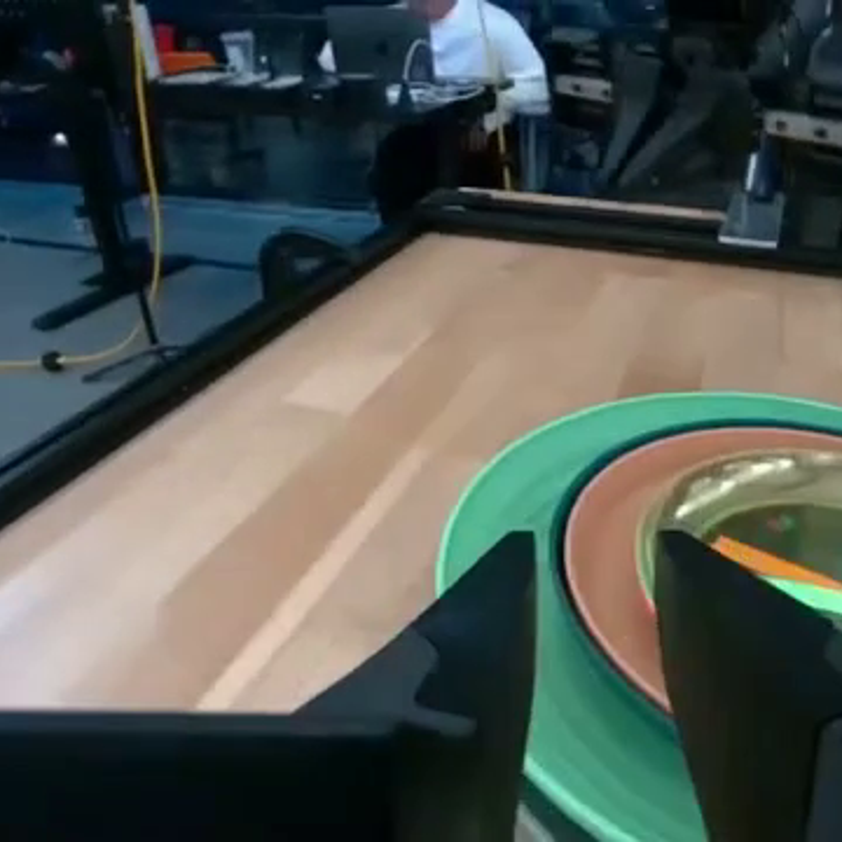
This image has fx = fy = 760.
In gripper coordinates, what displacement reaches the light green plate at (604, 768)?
1.2 centimetres right, 9.9 centimetres down, 6.3 centimetres forward

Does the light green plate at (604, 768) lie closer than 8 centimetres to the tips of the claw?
no

